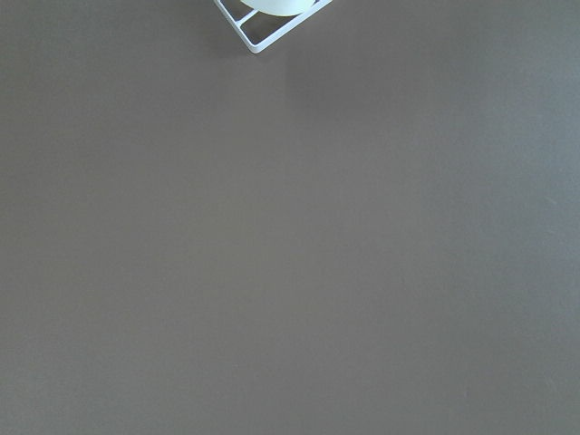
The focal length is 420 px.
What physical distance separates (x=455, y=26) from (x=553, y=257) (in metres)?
0.225

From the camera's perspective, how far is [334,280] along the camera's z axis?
36.6 cm

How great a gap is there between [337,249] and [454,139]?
0.143 meters

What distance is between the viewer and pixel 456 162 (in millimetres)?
374

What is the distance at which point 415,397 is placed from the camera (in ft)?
1.207

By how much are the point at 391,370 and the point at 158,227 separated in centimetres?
23.7

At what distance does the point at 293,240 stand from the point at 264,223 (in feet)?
0.096

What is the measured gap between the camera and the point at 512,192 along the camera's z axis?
14.81 inches

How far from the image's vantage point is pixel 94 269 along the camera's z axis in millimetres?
356

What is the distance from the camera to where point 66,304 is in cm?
35.5

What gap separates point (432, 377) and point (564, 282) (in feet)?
0.480

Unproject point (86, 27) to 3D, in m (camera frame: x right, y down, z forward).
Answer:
(-0.175, -0.165, 0.360)

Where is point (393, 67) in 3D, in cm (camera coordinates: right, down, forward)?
(9.1, -13.5, 37.3)

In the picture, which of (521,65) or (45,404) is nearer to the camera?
(45,404)

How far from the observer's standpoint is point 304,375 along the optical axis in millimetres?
363

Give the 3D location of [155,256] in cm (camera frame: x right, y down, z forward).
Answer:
(-11.5, 3.1, 35.9)

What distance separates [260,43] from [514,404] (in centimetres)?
38.5

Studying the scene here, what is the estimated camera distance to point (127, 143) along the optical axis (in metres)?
0.360

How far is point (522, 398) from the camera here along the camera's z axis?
14.68 inches
